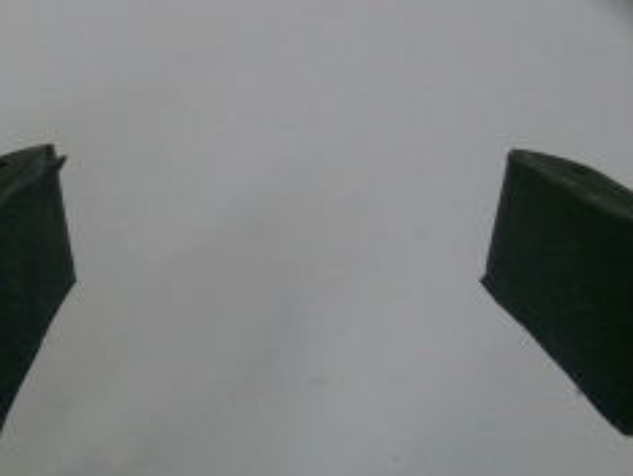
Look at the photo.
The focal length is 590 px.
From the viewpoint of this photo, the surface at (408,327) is 197 millimeters away.
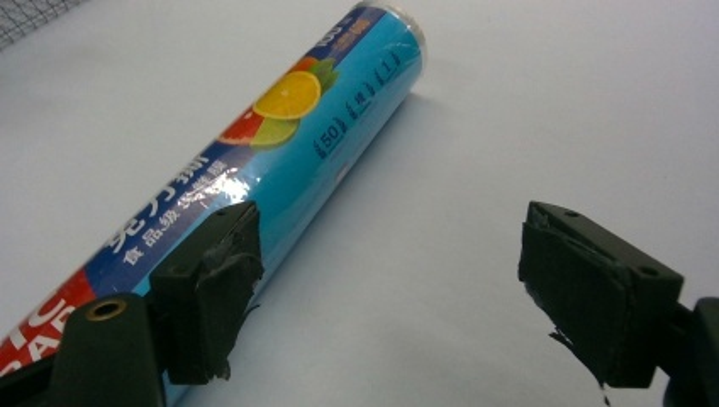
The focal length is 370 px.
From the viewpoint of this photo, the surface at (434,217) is 195 millimeters away.
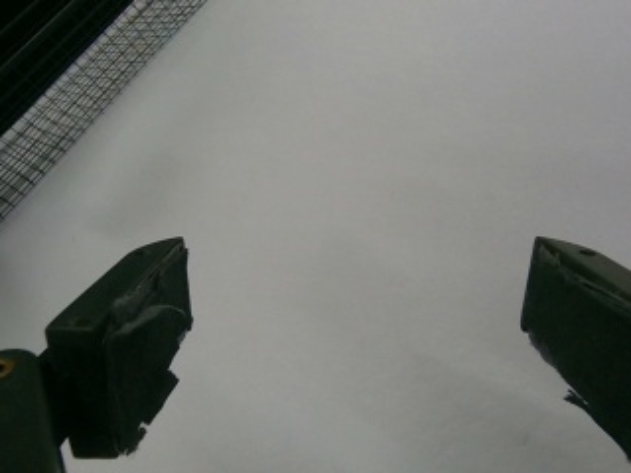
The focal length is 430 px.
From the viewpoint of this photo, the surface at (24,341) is 270 millimeters away.
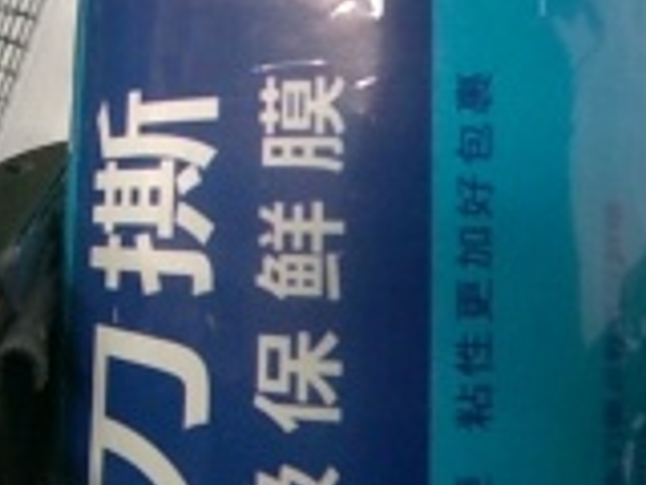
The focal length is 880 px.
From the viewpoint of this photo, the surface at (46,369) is 76 millimeters away.
